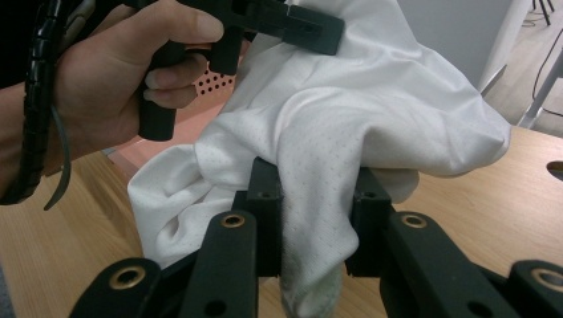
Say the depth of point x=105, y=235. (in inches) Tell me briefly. About 12.2 in.
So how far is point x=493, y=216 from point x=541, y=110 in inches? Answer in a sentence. My estimate is 73.2 in.
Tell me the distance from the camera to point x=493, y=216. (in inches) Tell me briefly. Around 12.0 in.
